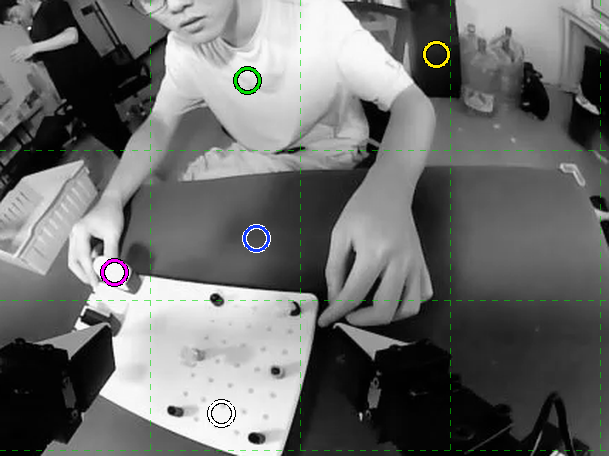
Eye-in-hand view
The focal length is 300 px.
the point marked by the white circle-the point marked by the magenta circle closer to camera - the point marked by the white circle
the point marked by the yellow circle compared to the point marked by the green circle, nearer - the point marked by the green circle
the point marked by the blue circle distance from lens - 34.7cm
